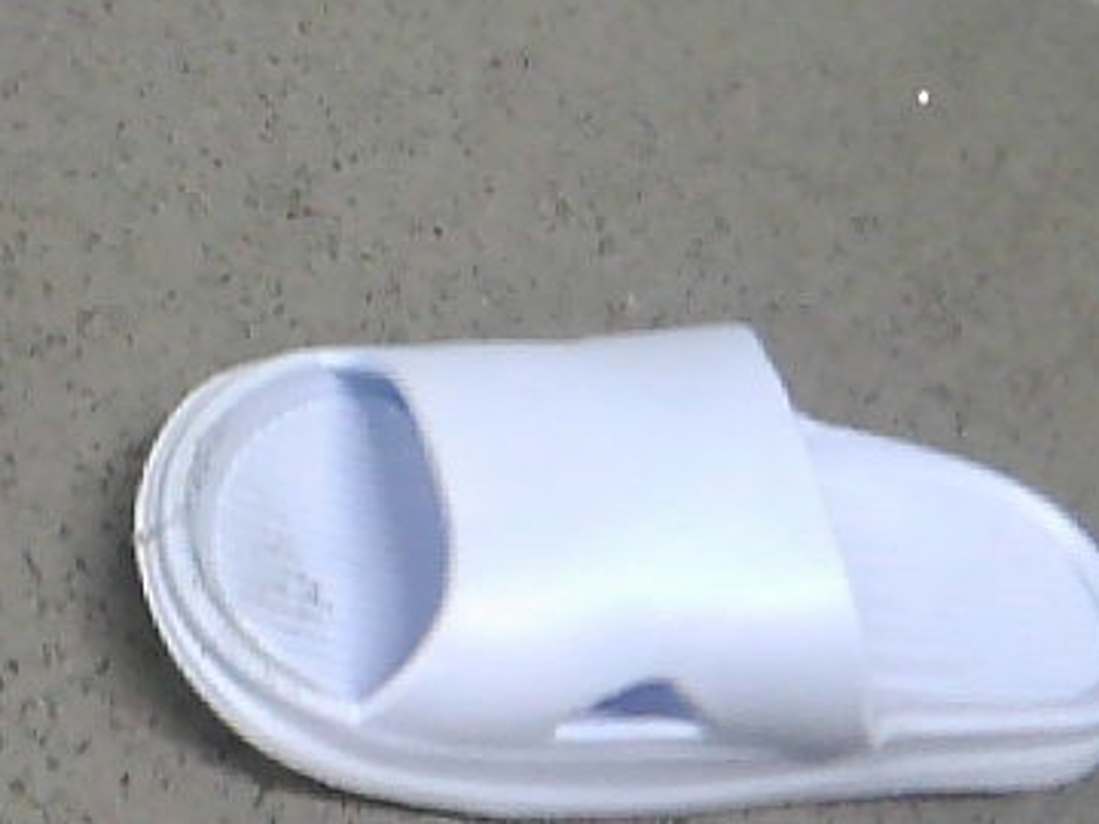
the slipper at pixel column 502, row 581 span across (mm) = 96
